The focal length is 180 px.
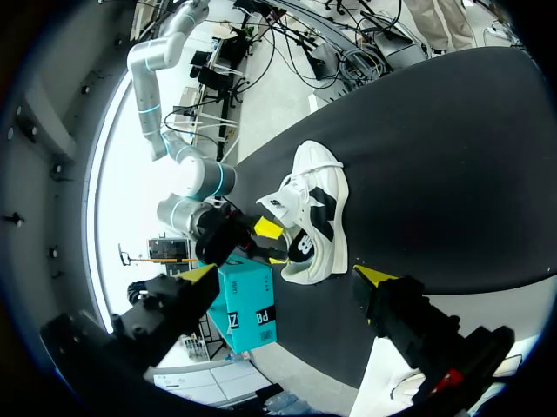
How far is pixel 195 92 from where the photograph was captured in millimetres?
3068

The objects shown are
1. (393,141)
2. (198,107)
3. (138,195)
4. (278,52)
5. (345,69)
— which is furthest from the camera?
(198,107)

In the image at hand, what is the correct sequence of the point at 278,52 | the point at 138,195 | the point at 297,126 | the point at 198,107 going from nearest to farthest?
the point at 297,126, the point at 278,52, the point at 138,195, the point at 198,107

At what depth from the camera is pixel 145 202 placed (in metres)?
2.451

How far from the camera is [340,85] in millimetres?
918

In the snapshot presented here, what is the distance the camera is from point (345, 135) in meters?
0.346

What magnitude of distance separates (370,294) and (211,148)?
375.5cm

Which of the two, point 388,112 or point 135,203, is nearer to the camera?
point 388,112

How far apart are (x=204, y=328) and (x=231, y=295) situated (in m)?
3.460

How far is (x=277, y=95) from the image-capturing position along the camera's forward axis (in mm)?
1965

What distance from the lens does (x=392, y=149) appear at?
10.42 inches

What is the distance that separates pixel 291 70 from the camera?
1.763 m

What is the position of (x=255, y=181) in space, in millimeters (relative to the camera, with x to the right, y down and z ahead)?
(-98, -85, 658)

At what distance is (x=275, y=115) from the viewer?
197.0 centimetres

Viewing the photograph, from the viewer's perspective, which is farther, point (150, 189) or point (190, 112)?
point (190, 112)

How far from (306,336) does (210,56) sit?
5008 mm

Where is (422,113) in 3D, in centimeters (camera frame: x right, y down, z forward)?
(23.4, -15.2, 21.0)

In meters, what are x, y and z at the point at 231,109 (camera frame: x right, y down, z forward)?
(-1.062, -1.957, 3.328)

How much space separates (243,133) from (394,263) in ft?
9.308

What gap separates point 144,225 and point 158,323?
3265 millimetres

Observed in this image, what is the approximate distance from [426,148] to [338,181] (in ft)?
0.578

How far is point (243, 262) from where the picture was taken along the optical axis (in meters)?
0.606
